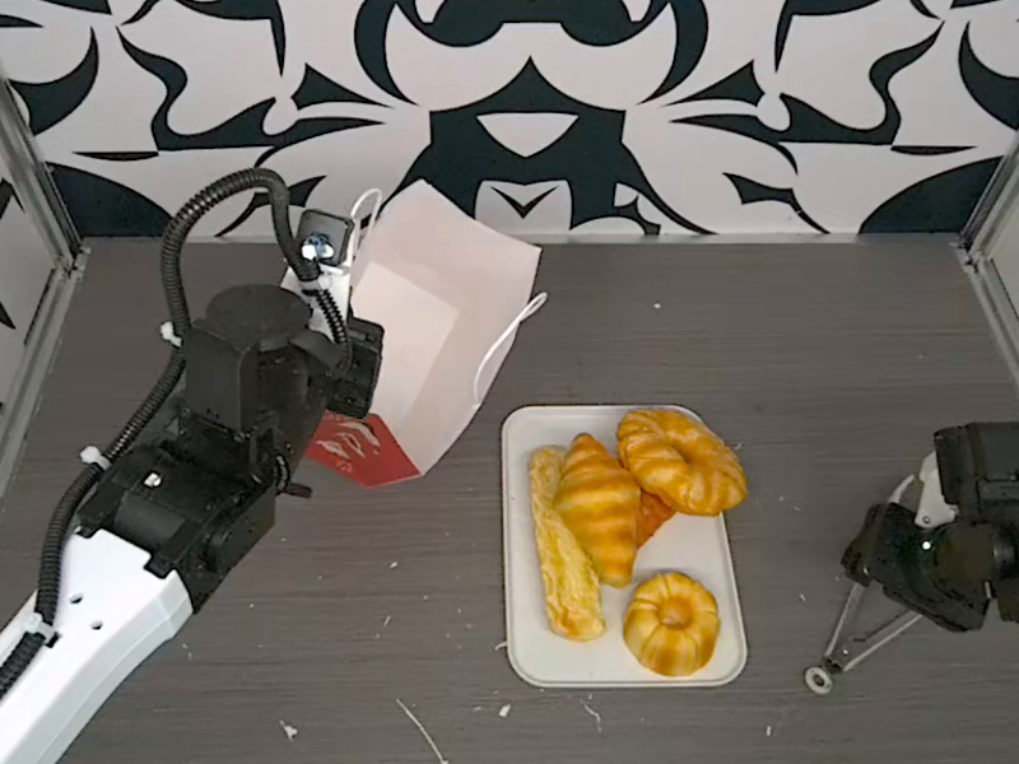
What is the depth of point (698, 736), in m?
0.845
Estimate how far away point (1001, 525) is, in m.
0.616
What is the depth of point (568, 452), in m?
0.954
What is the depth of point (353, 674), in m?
0.886
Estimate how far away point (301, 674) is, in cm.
88.0
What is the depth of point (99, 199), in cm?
121.7
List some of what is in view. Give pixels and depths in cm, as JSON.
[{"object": "long yellow fake bread", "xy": [573, 608], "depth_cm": 88.8}, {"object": "round fluted yellow bun", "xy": [671, 620], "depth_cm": 89.3}]
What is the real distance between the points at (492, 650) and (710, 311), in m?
0.525
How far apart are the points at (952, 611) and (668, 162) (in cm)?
62.3
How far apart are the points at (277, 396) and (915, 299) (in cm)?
92.8
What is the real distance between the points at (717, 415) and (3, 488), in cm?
77.6
